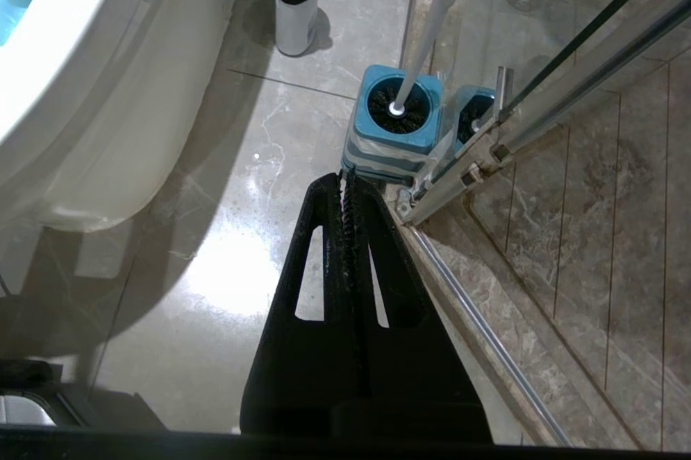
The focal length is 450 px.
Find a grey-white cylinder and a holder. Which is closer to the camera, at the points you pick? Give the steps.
Grey-white cylinder: pixel (295, 16), depth ≈ 65.5 cm
Holder: pixel (398, 110), depth ≈ 55.8 cm
Comparison: 55.8 < 65.5
Closer: holder
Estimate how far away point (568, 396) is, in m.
0.60
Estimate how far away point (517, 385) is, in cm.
59.9
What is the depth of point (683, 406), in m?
0.63
